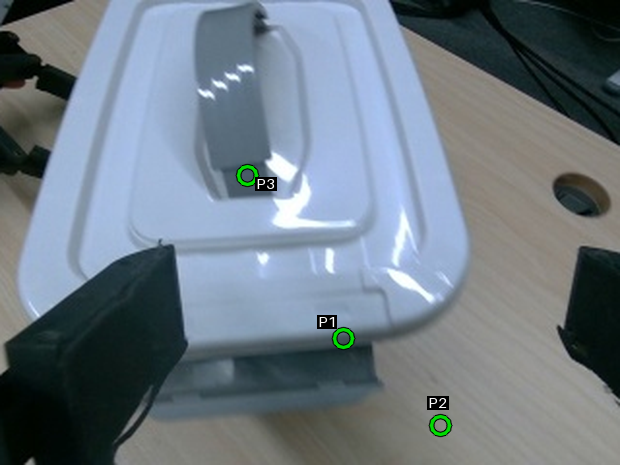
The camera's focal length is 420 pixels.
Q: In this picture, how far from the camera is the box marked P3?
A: 16.7 cm.
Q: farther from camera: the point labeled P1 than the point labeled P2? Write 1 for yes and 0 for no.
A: 0
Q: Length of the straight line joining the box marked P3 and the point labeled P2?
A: It comes to 18.9 cm.
